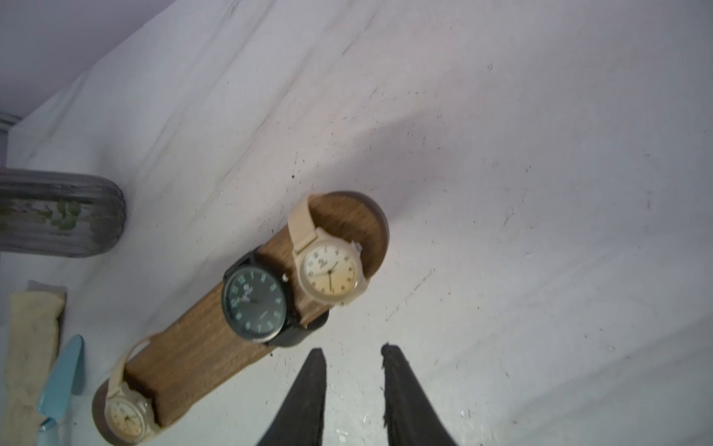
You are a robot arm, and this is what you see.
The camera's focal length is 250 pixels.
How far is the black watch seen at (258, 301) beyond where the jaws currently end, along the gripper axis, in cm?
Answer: 4.0 cm.
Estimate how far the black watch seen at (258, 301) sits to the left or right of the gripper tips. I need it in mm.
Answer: Left 52 mm.
